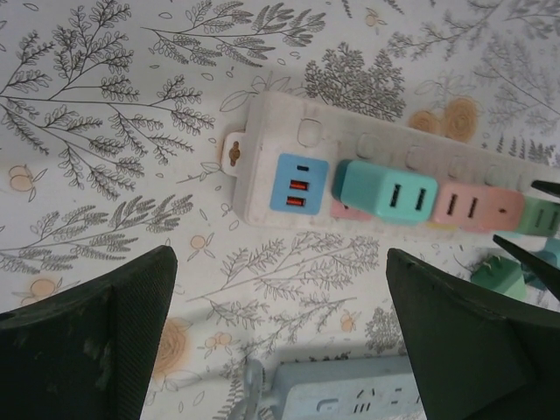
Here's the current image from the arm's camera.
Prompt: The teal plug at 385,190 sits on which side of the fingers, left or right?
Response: right

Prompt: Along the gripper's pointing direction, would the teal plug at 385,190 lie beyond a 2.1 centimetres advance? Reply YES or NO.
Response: YES

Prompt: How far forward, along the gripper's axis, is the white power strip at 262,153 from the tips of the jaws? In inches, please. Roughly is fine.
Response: 3 inches

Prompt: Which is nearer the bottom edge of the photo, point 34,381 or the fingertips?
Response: point 34,381

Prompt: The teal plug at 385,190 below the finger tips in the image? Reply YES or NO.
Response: NO

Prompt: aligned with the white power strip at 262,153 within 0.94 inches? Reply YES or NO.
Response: YES

